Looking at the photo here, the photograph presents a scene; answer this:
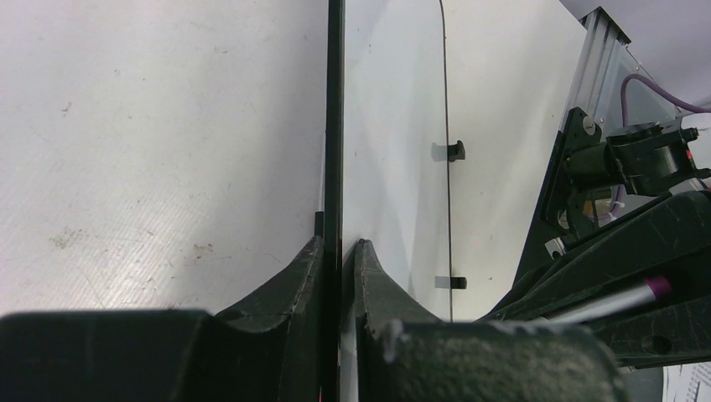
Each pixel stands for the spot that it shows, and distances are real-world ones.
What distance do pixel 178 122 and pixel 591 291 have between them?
1.053 feet

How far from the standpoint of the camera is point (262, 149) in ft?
1.125

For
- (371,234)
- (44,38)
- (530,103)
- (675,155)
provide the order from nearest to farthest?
(371,234), (44,38), (675,155), (530,103)

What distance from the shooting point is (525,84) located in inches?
20.30

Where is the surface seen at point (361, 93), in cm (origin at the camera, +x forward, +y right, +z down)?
(15.8, 0.4, -4.9)

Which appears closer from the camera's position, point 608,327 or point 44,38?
point 608,327

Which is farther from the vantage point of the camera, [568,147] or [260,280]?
[568,147]

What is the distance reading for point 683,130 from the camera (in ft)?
1.274

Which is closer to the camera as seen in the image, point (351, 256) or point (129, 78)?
point (351, 256)

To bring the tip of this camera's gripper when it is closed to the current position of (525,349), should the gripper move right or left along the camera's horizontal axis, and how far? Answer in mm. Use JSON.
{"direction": "right", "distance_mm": 20}

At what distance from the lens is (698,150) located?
1.258 feet

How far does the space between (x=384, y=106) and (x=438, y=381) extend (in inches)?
6.25

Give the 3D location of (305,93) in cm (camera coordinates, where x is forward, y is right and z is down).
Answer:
(36.8, -4.9, -11.4)

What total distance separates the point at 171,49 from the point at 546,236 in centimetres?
49.8

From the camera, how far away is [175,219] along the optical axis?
11.99 inches

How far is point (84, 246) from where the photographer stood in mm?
275

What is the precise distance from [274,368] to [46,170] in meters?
0.310

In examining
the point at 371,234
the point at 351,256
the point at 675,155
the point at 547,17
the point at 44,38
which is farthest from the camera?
the point at 547,17

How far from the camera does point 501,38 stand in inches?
19.82

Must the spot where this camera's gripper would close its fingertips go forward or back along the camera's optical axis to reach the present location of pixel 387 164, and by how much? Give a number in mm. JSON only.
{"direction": "forward", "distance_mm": 28}

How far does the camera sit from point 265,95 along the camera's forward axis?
35.0 cm

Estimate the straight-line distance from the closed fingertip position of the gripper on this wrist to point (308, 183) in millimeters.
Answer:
217

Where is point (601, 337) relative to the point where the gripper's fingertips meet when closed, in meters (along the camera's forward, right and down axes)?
(0.008, 0.114, 0.041)

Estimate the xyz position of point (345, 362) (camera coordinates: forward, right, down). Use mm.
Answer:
(127, -3, 55)

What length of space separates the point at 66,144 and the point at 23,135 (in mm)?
27

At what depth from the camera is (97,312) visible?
0.115ft

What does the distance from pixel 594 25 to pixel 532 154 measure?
0.305m
